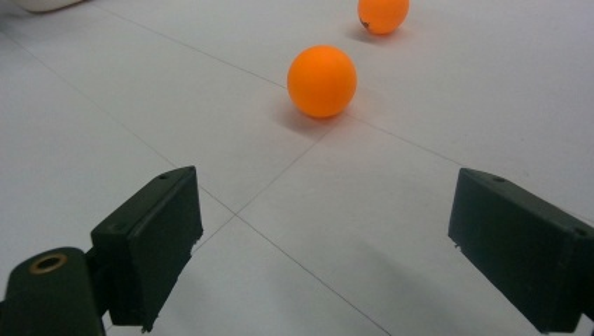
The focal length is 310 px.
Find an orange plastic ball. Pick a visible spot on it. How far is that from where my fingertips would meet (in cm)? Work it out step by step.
Where the fingertips would meet: at (320, 185), depth ≈ 11.2 cm
Orange plastic ball: at (322, 73), depth ≈ 15.9 cm
Forward = object depth - fingertip depth = 15.9 - 11.2 = 4.7 cm
Right of the fingertips ≈ 0.5 cm
Down from the fingertips ≈ -5.6 cm
Total distance = √(forward² + right² + down²) = √(4.7² + 0.5² + (-5.6)²) = 7.3 cm
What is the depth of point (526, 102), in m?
0.185
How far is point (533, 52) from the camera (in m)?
0.223
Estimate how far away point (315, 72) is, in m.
0.160
